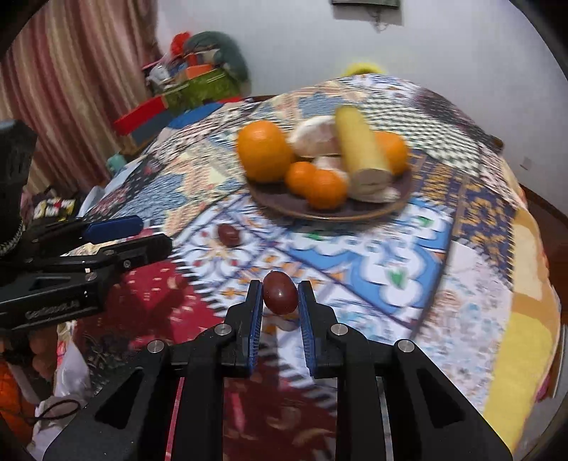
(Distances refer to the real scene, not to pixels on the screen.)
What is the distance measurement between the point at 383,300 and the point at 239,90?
184.2cm

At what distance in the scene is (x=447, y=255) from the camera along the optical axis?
0.468 ft

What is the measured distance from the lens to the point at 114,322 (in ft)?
0.460

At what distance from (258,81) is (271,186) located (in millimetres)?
1605

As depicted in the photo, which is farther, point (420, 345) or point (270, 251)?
point (270, 251)

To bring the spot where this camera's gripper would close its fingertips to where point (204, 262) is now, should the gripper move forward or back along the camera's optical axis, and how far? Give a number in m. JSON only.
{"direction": "forward", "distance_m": 0.053}

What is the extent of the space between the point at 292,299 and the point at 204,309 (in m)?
0.070

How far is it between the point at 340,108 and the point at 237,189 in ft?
0.484

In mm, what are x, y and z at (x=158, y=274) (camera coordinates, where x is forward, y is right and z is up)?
(175, -106, -35)

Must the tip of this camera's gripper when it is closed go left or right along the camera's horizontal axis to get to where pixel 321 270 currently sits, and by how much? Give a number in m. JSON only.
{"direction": "right", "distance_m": 0.032}

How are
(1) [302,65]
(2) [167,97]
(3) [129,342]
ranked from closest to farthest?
(3) [129,342] < (1) [302,65] < (2) [167,97]

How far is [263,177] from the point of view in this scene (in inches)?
8.19

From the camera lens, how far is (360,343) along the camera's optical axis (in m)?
0.069

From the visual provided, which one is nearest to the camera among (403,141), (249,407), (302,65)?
(249,407)

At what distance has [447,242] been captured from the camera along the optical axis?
0.151 meters

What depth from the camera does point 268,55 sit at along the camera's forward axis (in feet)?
3.780

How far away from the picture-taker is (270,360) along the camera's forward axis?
118mm

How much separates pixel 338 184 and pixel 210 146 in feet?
0.750

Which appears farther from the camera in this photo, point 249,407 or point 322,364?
point 249,407

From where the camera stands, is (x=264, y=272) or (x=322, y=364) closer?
(x=322, y=364)

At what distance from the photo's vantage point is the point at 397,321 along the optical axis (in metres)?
0.122

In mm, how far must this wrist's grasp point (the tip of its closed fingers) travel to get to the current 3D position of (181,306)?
80

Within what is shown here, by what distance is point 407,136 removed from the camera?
0.295 m

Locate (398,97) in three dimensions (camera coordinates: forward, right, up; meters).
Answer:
(0.381, 0.281, 0.320)

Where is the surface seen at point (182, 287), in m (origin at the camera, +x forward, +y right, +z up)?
(0.165, -0.077, -0.042)

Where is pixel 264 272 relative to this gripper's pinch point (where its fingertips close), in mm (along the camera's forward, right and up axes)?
(40, -11, 8)

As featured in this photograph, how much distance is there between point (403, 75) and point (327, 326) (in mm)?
1442
